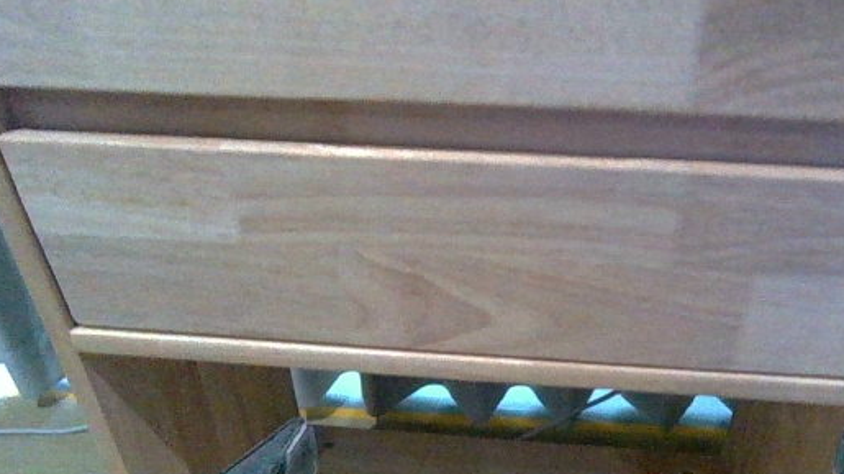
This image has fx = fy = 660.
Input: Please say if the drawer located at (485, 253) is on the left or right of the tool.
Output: Looks like left.
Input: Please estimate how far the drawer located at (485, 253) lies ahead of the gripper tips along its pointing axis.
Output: 26.8 cm in the pointing direction.
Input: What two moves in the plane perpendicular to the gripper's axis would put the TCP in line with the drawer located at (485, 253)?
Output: You'd move 2.6 cm left and 9.1 cm down.
